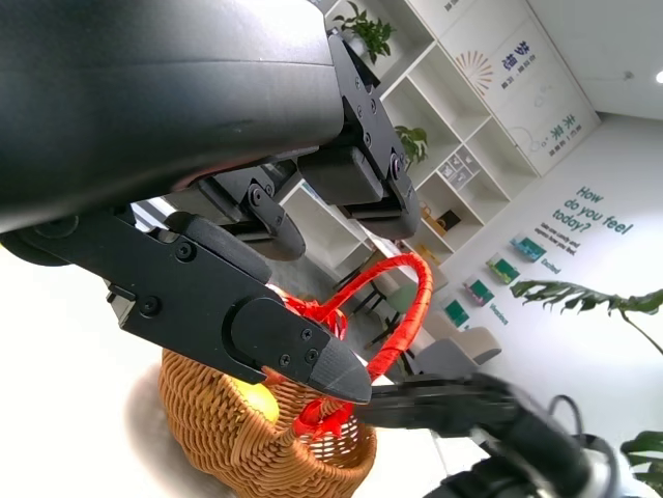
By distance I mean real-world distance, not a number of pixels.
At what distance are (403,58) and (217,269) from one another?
12.653 feet

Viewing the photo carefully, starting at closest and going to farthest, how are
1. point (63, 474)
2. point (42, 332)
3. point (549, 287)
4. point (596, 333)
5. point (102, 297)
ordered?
point (63, 474) → point (42, 332) → point (102, 297) → point (549, 287) → point (596, 333)

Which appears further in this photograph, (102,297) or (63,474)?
(102,297)

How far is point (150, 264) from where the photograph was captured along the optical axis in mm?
86

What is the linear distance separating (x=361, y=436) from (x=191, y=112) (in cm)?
33.2

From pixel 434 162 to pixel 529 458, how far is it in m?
3.68

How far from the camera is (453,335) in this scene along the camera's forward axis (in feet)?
9.66

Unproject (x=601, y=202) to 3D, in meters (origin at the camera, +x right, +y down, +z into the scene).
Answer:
(2.014, -0.353, 3.105)

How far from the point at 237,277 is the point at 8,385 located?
0.814 feet

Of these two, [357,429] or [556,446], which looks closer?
[556,446]

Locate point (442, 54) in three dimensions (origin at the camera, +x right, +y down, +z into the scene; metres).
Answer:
(0.854, -1.573, 3.300)

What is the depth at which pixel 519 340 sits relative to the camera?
9.511ft

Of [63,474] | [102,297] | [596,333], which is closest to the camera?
[63,474]

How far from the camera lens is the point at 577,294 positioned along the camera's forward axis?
2.02 meters

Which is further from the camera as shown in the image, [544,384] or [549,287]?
[544,384]

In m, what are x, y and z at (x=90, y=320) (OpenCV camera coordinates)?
(-0.206, 0.059, 0.340)

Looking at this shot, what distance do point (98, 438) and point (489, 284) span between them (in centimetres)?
347.3

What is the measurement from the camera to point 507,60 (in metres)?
3.37

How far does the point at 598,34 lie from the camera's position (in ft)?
9.43

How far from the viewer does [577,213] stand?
3209 mm

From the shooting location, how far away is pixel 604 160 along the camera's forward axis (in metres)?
3.32

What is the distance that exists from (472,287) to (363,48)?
88.82 inches

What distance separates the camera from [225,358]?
0.334 feet
